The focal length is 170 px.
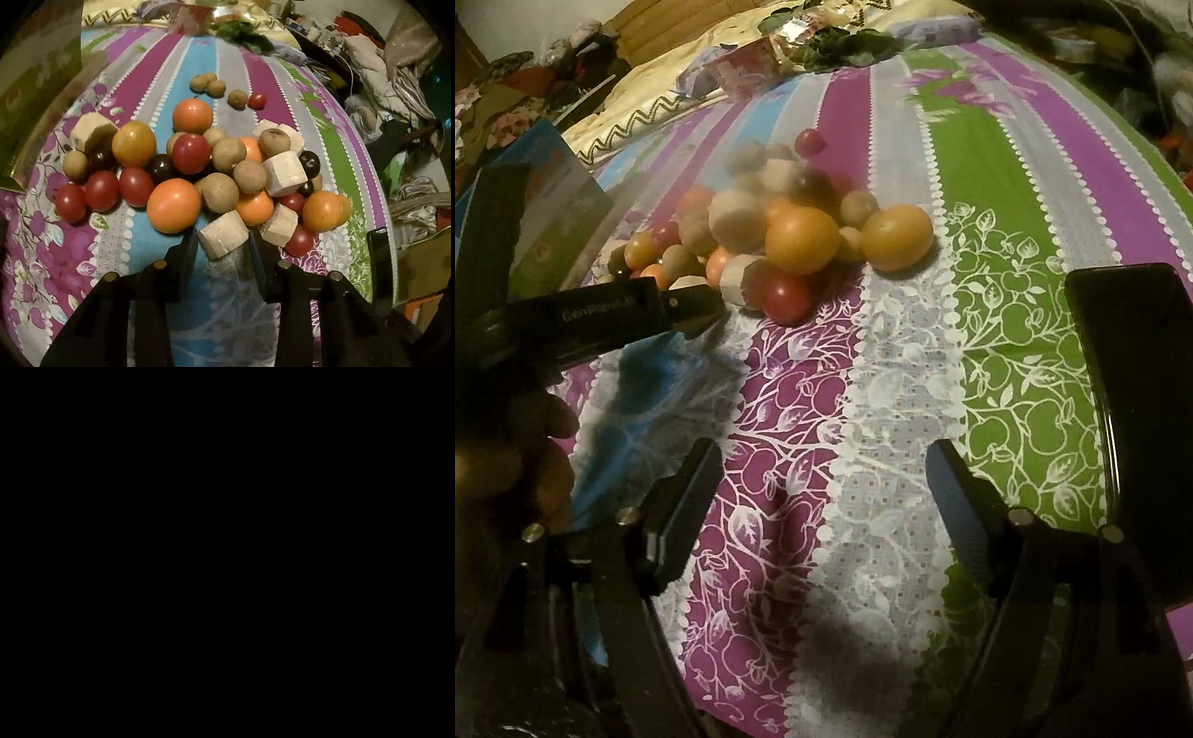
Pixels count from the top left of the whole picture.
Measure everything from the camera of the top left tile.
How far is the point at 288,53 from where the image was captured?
41.4 cm

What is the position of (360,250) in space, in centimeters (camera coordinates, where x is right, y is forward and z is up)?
(18.0, 16.6, -8.3)

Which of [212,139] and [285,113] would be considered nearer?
[212,139]

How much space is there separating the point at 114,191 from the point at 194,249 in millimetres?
71

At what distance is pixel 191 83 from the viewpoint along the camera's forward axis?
0.198m

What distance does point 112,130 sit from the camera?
0.376 ft

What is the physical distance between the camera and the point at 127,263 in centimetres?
10.0

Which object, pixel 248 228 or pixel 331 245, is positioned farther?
pixel 331 245

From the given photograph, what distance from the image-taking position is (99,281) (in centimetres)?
5.7

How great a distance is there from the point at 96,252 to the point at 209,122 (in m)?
0.142

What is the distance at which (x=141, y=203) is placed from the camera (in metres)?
0.111

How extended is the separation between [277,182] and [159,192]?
77 mm

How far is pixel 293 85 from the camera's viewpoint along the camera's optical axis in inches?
11.55

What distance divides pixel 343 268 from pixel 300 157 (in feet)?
0.452

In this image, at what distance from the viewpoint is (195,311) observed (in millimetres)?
99

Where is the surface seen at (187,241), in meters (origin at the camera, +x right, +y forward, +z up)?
(-0.023, 0.099, -0.032)

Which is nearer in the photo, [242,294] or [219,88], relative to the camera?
[242,294]
